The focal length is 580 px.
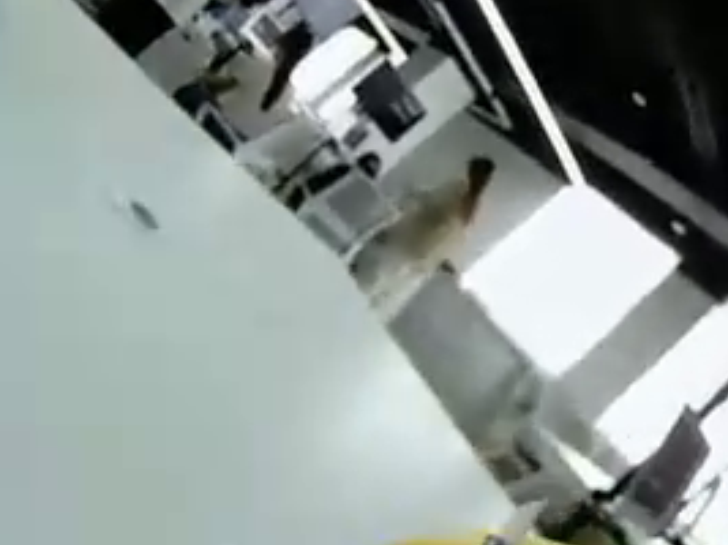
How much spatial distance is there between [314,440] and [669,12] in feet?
10.180

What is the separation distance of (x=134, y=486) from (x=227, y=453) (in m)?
0.105

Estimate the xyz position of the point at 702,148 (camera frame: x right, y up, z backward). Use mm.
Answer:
(2276, 865, -3400)

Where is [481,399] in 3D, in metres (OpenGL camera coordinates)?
(0.340, -0.379, -1.668)

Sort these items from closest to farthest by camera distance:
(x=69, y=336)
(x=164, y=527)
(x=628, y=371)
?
1. (x=164, y=527)
2. (x=69, y=336)
3. (x=628, y=371)

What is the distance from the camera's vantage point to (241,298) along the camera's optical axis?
0.626m

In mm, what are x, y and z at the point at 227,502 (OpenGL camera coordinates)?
(-90, -139, -332)

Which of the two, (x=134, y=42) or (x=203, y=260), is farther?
(x=134, y=42)

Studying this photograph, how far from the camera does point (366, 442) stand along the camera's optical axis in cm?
60.3

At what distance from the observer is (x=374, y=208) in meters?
3.417

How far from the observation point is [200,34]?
2.890 meters

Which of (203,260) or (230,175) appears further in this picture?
(230,175)

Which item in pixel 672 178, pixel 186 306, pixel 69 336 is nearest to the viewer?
pixel 69 336

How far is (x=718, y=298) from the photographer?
461.9cm

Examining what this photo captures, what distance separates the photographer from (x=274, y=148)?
2.873 m

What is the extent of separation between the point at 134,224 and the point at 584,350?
16.831 ft

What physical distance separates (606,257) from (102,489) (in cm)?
569.4

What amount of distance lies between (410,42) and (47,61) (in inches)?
262.22

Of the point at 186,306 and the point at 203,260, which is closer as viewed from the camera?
the point at 186,306

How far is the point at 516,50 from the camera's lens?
4.452m

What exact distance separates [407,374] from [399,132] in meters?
3.129

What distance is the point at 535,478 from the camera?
214.8cm

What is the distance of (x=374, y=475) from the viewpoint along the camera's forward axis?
1.805ft
